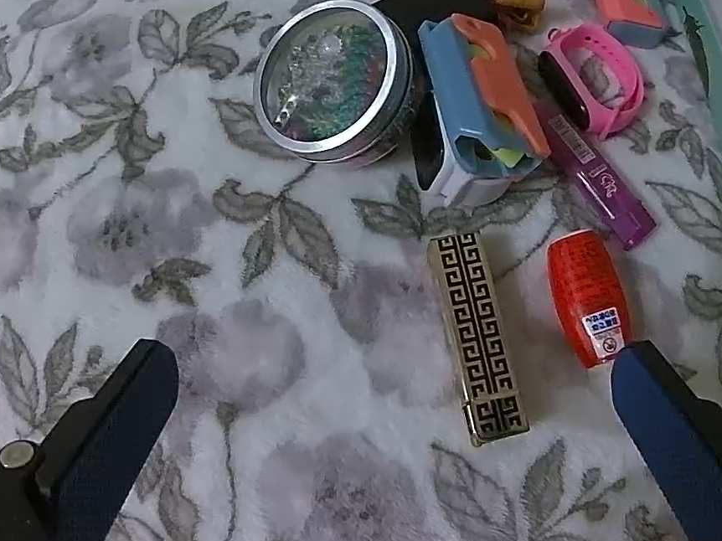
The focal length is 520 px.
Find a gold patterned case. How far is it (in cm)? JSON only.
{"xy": [480, 337], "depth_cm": 18.0}
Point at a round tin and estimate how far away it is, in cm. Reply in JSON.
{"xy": [336, 88], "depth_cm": 20.2}
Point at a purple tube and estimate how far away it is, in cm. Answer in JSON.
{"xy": [600, 184], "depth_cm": 21.0}
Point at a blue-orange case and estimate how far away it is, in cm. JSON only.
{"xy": [478, 100], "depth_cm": 18.1}
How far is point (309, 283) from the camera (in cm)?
20.4
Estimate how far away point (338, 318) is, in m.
0.198
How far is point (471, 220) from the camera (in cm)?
21.5
